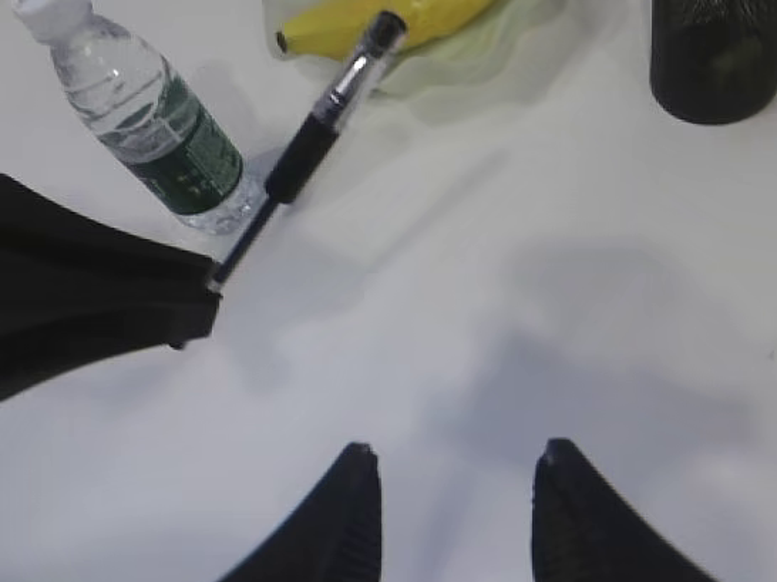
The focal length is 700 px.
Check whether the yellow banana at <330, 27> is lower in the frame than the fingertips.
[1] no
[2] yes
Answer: 1
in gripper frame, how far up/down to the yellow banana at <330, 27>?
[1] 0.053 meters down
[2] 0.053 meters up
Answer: 2
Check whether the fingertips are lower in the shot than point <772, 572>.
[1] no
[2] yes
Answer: 1
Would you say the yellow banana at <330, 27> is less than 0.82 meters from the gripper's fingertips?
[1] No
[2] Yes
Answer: 2
